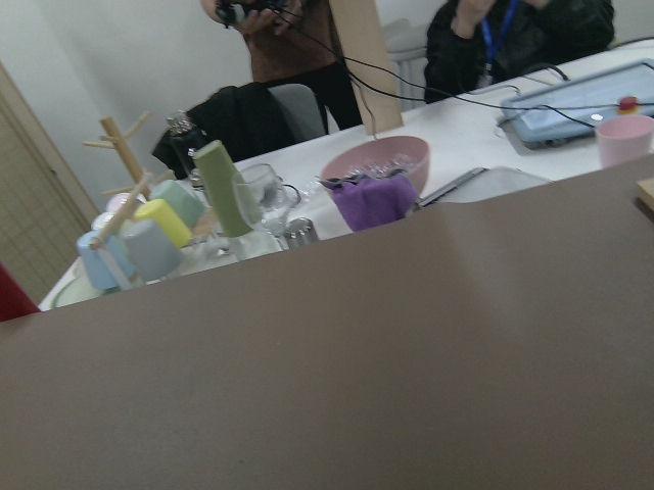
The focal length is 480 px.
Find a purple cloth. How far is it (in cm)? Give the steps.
Location: (369, 203)
Edges: (339, 209), (414, 189)
Size in pixels = sqrt((414 - 339)^2 + (209 - 189)^2) = 78 px
True size: about 12.2 cm
Depth = focal length * true size / size in pixels = 480 * 12.2 / 78 = 75.1 cm
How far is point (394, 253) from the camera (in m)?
0.577
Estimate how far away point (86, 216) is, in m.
1.943
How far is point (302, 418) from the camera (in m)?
0.427
